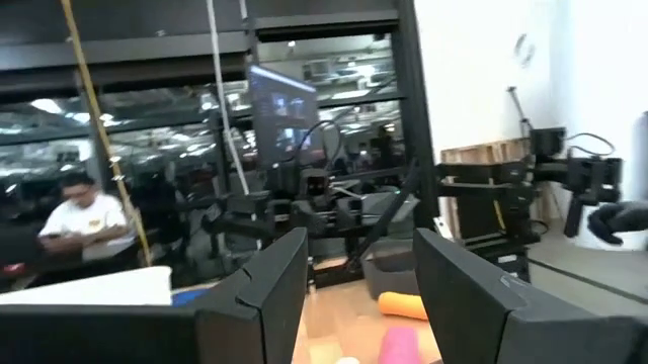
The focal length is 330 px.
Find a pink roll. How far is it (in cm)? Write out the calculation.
Pixel: (399, 349)
Edges: (382, 345), (417, 345)
Span in pixels = 417 − 382 = 35 px
Physical span ≈ 4.6 cm
Distance from the camera = focal length × physical span ÷ span in pixels = 330 × 4.6 ÷ 35 = 43.4 cm
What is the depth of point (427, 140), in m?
0.84
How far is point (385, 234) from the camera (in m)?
0.73
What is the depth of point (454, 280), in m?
0.08
